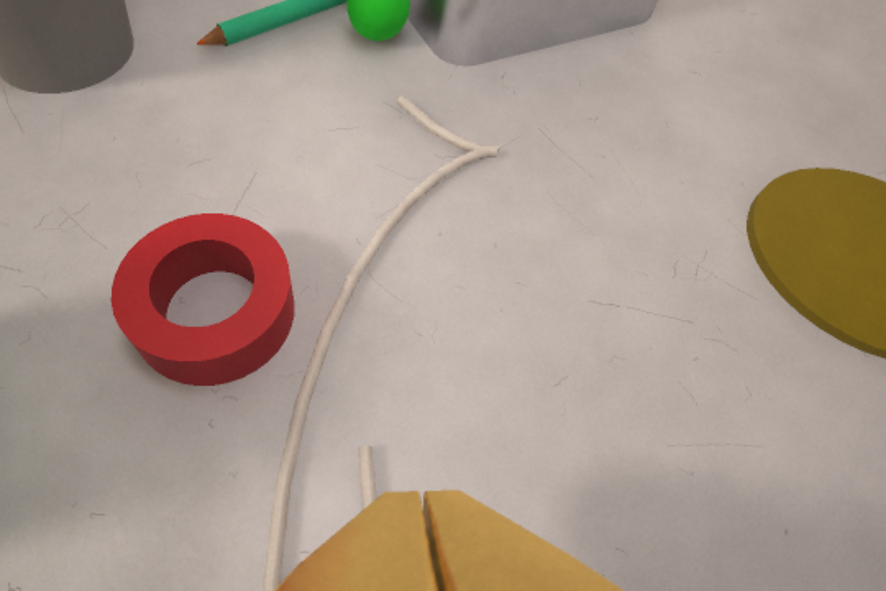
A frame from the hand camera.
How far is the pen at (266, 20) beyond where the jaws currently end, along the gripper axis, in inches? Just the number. 7.8
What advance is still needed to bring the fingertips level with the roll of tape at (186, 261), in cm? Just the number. 8.7
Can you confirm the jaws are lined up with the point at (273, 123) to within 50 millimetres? No.
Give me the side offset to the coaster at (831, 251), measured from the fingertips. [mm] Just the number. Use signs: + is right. 165
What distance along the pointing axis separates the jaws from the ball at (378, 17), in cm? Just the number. 18.4
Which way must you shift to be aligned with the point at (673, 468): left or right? right
